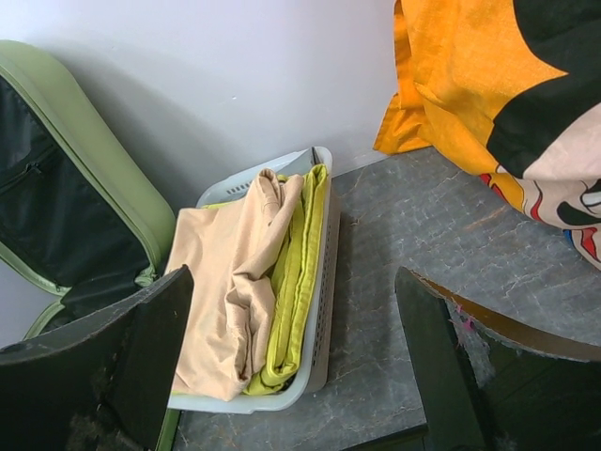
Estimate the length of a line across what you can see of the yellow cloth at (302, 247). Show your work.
Real size: about 26.6 cm
Edge pixels: (268, 393), (322, 166)
Size in the image = sqrt((322 - 268)^2 + (393 - 166)^2) = 233 px
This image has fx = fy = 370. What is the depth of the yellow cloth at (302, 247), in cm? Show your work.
Distance = focal length * real size / size in the image = 370 * 26.6 / 233 = 42.2 cm
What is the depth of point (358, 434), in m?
0.39
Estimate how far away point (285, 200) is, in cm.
42.4
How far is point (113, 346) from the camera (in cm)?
8.6
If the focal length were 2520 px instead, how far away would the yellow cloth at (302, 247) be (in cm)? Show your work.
Distance = focal length * real size / size in the image = 2520 * 26.6 / 233 = 287.7 cm
